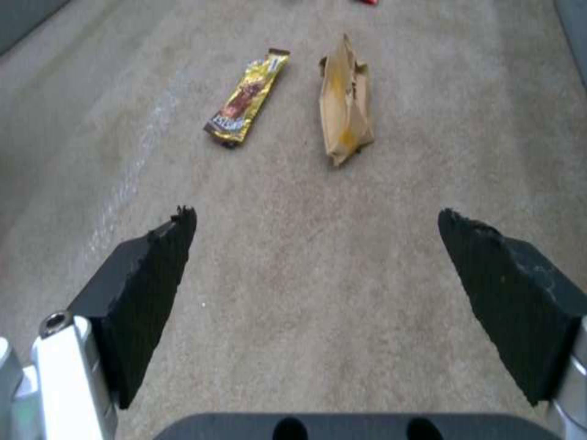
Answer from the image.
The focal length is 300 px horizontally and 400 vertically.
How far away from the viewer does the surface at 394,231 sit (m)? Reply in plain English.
The camera sees the surface at 394,231 at a depth of 0.404m.
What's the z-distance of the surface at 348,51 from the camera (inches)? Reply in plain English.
The surface at 348,51 appears at a camera distance of 19.8in.
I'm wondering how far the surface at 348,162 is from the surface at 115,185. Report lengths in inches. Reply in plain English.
The actual distance between the surface at 115,185 and the surface at 348,162 is close to 15.2in.
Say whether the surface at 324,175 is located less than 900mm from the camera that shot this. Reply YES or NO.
YES
